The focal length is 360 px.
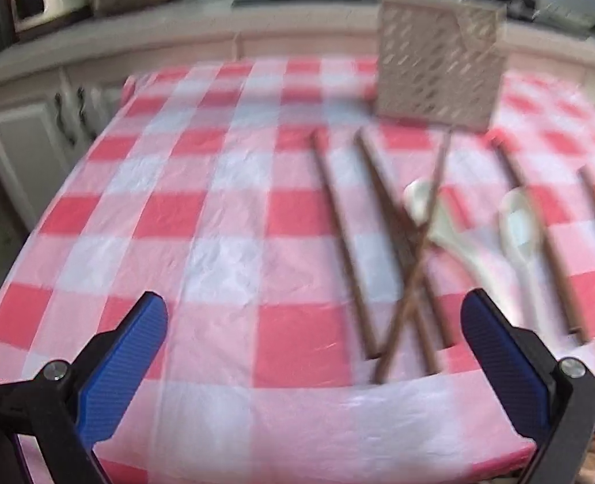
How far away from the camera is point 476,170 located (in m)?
0.316

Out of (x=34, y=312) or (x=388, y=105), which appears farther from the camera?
(x=388, y=105)

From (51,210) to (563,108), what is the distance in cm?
72.4

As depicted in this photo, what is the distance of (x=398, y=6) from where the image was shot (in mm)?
284

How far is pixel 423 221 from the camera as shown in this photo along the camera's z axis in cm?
24.9

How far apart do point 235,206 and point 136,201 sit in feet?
0.318

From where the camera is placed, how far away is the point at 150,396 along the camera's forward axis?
0.603 feet

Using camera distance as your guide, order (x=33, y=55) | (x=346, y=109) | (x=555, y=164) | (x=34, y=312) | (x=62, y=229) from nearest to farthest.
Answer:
(x=34, y=312) → (x=62, y=229) → (x=555, y=164) → (x=346, y=109) → (x=33, y=55)

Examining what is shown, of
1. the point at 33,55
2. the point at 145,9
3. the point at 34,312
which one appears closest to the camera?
the point at 34,312

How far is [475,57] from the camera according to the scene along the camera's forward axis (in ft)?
0.979

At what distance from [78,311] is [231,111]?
30.2 cm

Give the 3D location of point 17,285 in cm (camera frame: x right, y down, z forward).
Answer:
(-23.9, 4.7, 23.4)

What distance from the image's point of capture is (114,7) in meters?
0.619

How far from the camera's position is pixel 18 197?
79.7 cm

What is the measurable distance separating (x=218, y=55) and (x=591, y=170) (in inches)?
23.80

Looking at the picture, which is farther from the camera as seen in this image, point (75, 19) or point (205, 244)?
point (75, 19)

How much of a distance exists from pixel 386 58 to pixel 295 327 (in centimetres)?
28.3

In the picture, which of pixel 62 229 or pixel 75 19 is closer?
pixel 62 229

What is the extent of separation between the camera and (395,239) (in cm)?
25.9

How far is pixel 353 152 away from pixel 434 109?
0.112 metres

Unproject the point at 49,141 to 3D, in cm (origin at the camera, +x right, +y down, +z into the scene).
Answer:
(-59.1, -21.4, 66.8)

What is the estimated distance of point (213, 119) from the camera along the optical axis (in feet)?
1.333

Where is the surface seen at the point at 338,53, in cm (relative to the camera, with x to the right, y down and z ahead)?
(6.9, -32.0, 54.5)
